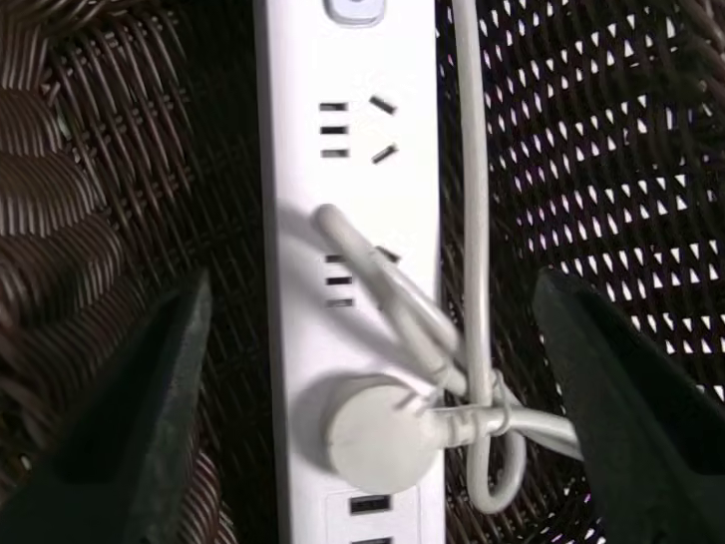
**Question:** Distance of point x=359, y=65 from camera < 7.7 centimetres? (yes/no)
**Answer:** No.

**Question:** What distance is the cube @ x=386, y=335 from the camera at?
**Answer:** Cube not visible.

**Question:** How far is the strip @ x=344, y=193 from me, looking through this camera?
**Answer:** Around 18.5 centimetres.

